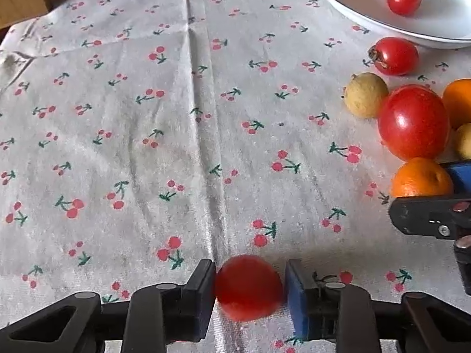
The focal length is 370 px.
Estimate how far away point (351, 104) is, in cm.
20.9
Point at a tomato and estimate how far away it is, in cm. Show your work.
Pixel: (248, 288)
Edges: (240, 255), (256, 319)
Span in pixels = sqrt((256 - 240)^2 + (319 - 255)^2) = 66 px
True span: about 2.7 cm
Depth = focal length * true span / span in pixels = 370 * 2.7 / 66 = 15.1 cm
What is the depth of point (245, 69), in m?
0.246
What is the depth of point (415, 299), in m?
0.092
